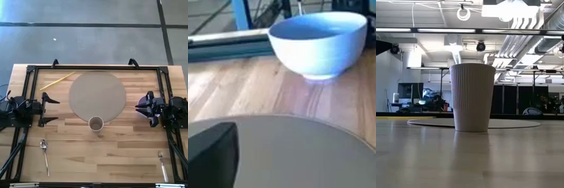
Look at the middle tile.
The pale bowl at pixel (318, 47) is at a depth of 23.2 in.
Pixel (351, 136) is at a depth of 18.5 in.
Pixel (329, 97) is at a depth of 22.9 in.
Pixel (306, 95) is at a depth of 23.8 in.
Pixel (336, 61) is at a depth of 24.1 in.
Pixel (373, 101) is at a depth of 21.4 in.
